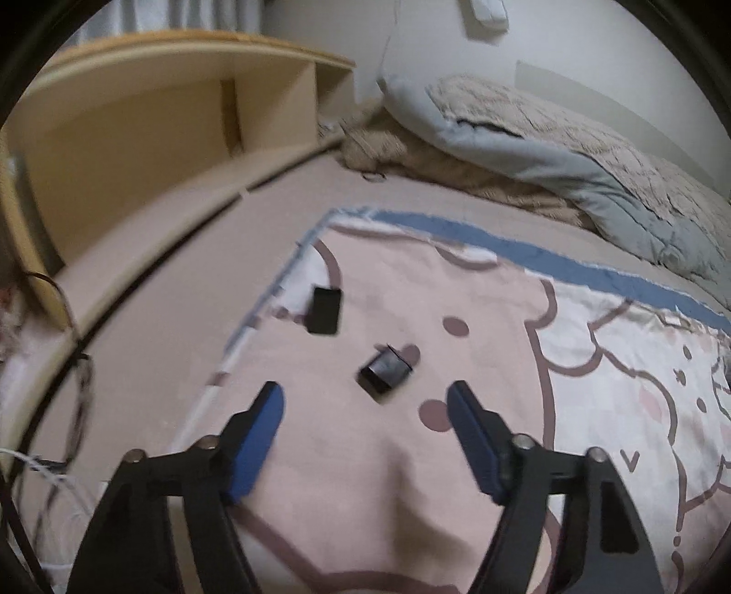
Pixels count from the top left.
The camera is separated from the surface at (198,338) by 20.1 centimetres.
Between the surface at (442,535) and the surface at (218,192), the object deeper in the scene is the surface at (218,192).
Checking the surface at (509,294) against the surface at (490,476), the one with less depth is the surface at (490,476).
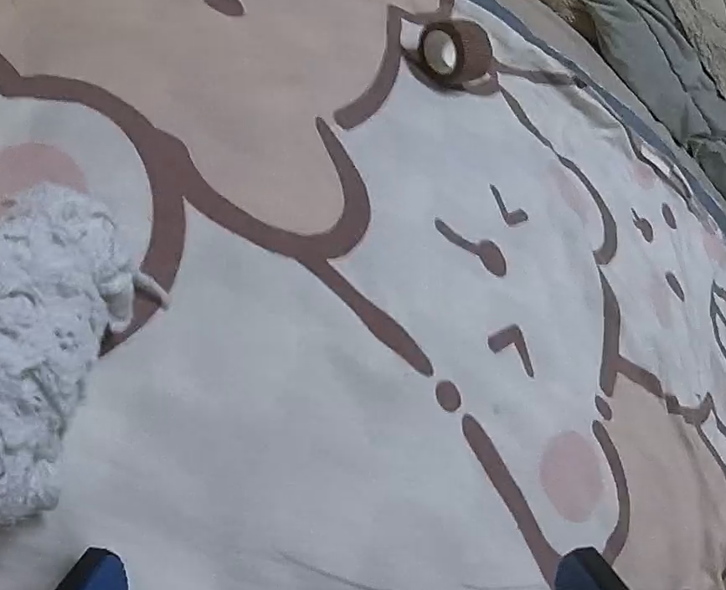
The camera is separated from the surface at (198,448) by 12.9 centimetres.
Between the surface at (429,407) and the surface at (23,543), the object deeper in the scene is the surface at (429,407).
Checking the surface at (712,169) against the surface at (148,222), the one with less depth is the surface at (148,222).
